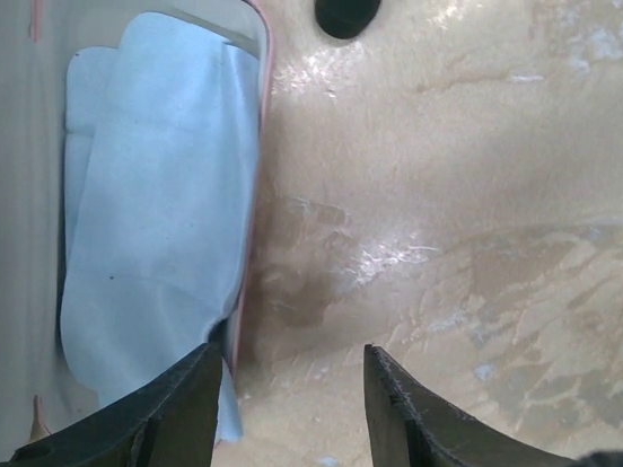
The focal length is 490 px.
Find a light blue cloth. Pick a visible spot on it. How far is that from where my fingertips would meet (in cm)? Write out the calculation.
Where the fingertips would meet: pixel (291, 354), depth ≈ 14.8 cm
Light blue cloth: pixel (159, 225), depth ≈ 16.3 cm
Forward = object depth − fingertip depth = 16.3 − 14.8 = 1.5 cm
Right of the fingertips ≈ -4.5 cm
Down from the fingertips ≈ -4.1 cm
Straight-line distance = √(forward² + right² + down²) = √(1.5² + (-4.5)² + (-4.1)²) = 6.3 cm
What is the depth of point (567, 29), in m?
0.163
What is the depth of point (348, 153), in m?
0.170
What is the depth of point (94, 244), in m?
0.163
